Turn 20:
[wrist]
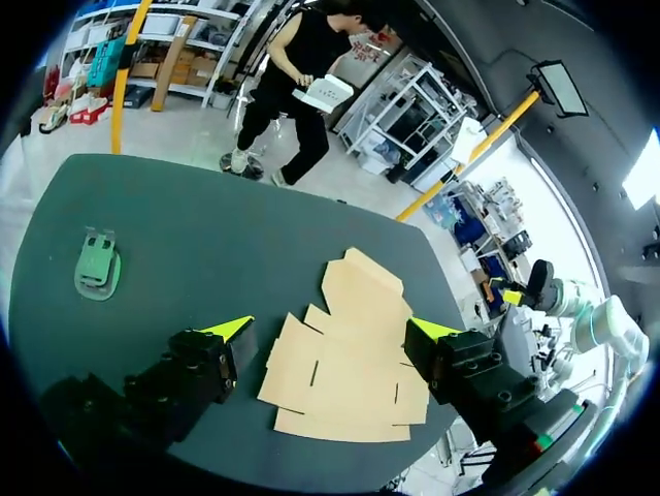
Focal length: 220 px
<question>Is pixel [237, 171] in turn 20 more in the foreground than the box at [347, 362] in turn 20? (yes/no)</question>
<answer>No.</answer>
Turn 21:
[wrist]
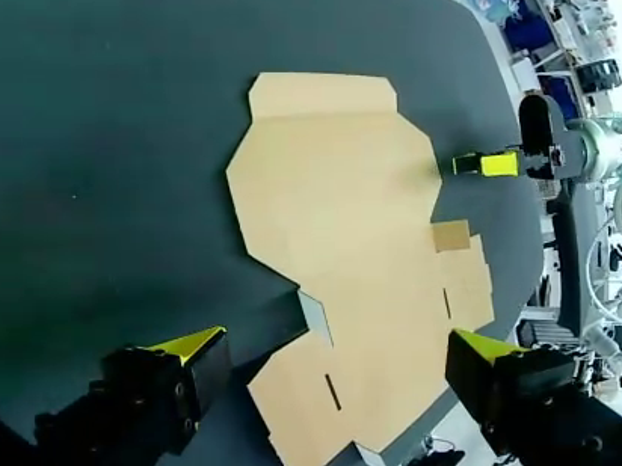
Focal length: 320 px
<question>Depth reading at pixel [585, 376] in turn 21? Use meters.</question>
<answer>Around 1.32 m.</answer>
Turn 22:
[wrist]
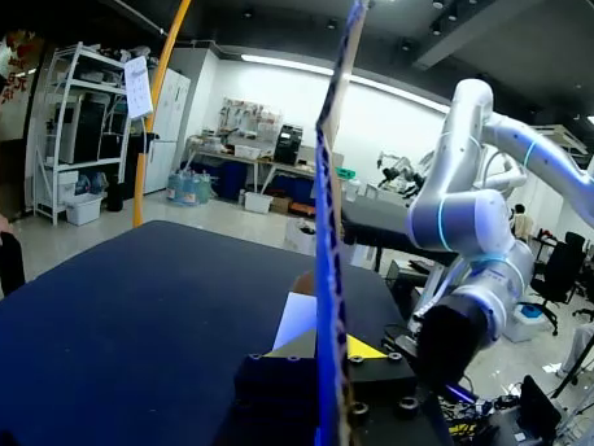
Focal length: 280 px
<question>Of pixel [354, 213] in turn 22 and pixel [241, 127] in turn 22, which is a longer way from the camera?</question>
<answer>Pixel [241, 127] in turn 22 is further.</answer>
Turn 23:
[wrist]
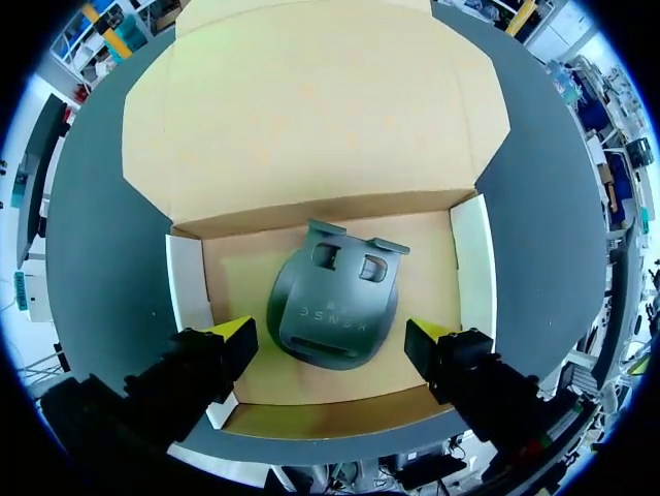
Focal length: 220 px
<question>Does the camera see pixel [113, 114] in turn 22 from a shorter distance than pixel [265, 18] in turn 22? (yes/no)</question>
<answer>Yes.</answer>
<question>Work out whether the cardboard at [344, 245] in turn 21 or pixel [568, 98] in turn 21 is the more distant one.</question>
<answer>My answer is pixel [568, 98] in turn 21.</answer>
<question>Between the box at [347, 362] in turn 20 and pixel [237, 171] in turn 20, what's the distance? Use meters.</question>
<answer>That's roughly 1.46 m.</answer>
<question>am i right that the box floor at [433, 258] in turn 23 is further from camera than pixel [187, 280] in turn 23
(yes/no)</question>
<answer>Yes.</answer>
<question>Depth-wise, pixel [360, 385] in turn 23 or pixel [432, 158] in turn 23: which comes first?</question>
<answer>Pixel [432, 158] in turn 23.</answer>
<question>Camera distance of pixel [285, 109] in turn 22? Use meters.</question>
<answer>Estimated at 4.71 m.</answer>
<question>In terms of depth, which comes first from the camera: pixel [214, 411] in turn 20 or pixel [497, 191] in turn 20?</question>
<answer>The nearer one is pixel [214, 411] in turn 20.</answer>
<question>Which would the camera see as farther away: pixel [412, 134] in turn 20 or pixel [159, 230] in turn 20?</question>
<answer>Pixel [412, 134] in turn 20 is further.</answer>
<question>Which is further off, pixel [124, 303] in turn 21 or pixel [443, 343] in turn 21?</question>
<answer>It's pixel [443, 343] in turn 21.</answer>
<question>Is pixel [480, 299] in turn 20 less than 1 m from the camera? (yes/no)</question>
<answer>No.</answer>
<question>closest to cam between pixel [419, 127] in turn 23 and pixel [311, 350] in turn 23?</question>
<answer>Going with pixel [419, 127] in turn 23.</answer>
